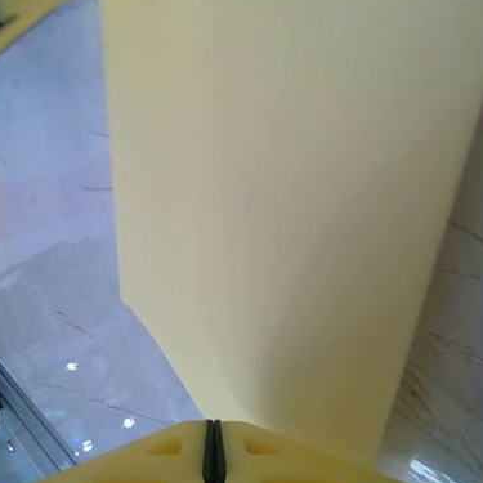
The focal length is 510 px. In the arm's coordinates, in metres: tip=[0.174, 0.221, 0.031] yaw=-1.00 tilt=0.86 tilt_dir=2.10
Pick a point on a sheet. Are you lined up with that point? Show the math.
Sheet: pixel (290, 164)
Where the gripper would land if it went straight down: (304, 386)
Offset right in the picture ≈ -0.007 m
Offset up in the picture ≈ 0.047 m
Picture right, in the arm's axes = (cos(yaw), sin(yaw)) = (cos(-1.00), sin(-1.00)) = (0.540, -0.841)
Picture up, in the arm's axes = (-sin(yaw), cos(yaw)) = (0.841, 0.540)
Move = offset right × picture right + offset up × picture up = -0.007 × (0.540, -0.841) + 0.047 × (0.841, 0.540) = (0.036, 0.031) m
Goal = tip + move = (0.174, 0.221) + (0.036, 0.031) = (0.210, 0.252) m
Distance to move = √(0.036² + 0.031²) = 0.048 m
Lined up (within 0.02 m)? 0.048 ≥ 0.02, so no
